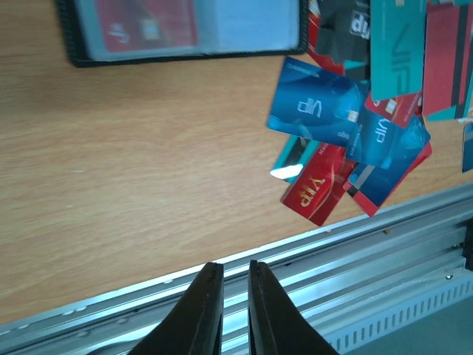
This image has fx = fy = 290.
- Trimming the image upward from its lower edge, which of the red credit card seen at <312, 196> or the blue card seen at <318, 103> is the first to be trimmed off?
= the red credit card
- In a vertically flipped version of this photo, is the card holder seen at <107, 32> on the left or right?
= left
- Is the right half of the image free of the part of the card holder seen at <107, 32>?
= yes
